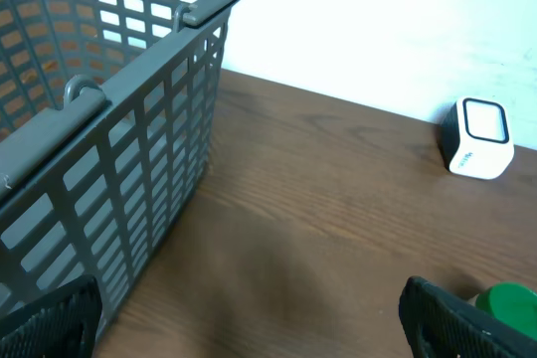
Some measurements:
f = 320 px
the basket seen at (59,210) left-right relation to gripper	left
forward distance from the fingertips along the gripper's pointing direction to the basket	64 millimetres
